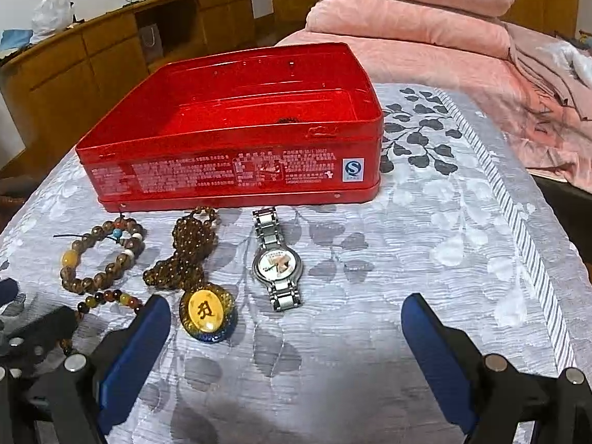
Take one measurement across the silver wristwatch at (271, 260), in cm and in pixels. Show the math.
Actual size ≈ 2.8 cm
Edge pixels: (253, 270), (293, 250)
Apparent size = sqrt((293 - 253)^2 + (270 - 250)^2) = 45 px
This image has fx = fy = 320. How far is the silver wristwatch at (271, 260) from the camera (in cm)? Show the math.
Depth = focal length * actual size / apparent size = 320 * 2.8 / 45 = 19.9 cm
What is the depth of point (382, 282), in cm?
18.3
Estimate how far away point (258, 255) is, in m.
0.200
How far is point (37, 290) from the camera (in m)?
0.197
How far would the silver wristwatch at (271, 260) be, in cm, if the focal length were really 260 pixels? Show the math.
Depth = focal length * actual size / apparent size = 260 * 2.8 / 45 = 16.2 cm
